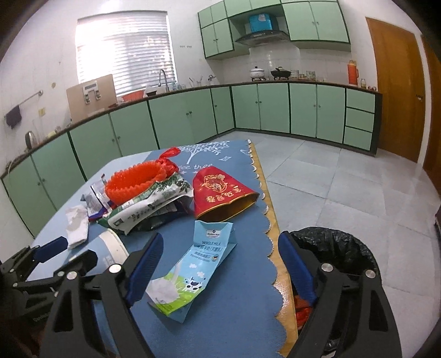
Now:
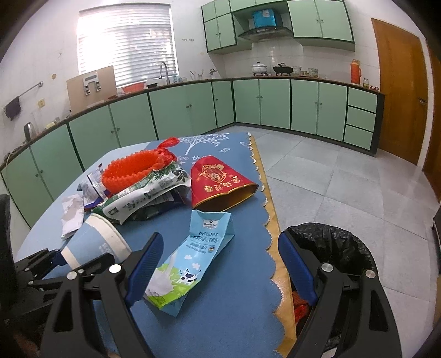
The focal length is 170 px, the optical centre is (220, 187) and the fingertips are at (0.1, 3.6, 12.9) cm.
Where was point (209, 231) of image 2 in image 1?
[212, 240]
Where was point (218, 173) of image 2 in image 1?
[220, 183]
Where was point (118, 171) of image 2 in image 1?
[121, 182]
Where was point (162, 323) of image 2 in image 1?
[169, 329]
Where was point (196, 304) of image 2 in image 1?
[201, 311]
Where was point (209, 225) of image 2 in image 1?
[212, 235]
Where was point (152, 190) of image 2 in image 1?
[155, 201]
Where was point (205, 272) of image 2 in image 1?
[209, 280]
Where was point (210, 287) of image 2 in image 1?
[214, 294]
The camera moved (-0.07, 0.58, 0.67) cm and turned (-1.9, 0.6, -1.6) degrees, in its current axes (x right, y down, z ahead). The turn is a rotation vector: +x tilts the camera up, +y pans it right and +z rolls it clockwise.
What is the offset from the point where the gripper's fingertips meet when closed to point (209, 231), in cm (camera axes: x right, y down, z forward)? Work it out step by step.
Same point in image 1: (212, 240)
Lens distortion: small
With the camera's turn undone = (212, 240) rotated by (1.9, -0.6, 1.6) degrees = (209, 234)
Parallax in y = 234 - 231 = 3 px, too small to triangulate
Depth by eye ≈ 17.1 cm
Right of the camera = (x - centre x) * depth / focal length = (209 - 220) * 17.1 / 170 = -1.1 cm
Down from the camera = (y - centre y) * depth / focal length = (231 - 187) * 17.1 / 170 = 4.4 cm
Offset = (right, down, depth) - fingertips = (-1.1, 4.4, 17.1) - (0.1, 3.6, 12.9) = (-1.2, 0.8, 4.2) cm
Between the fingers? no
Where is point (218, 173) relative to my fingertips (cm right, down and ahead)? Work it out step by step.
Same point in image 1: (220, 183)
Lens distortion: small
With the camera's turn undone = (220, 183) rotated by (1.9, -0.6, 1.6) degrees = (218, 177)
Parallax in y = 177 - 173 = 4 px, too small to triangulate
Depth by eye ≈ 24.4 cm
Right of the camera = (x - centre x) * depth / focal length = (218 - 220) * 24.4 / 170 = -0.3 cm
Down from the camera = (y - centre y) * depth / focal length = (173 - 187) * 24.4 / 170 = -2.0 cm
Offset = (right, down, depth) - fingertips = (-0.3, -2.0, 24.4) - (0.1, 3.6, 12.9) = (-0.4, -5.6, 11.5) cm
Between the fingers? no
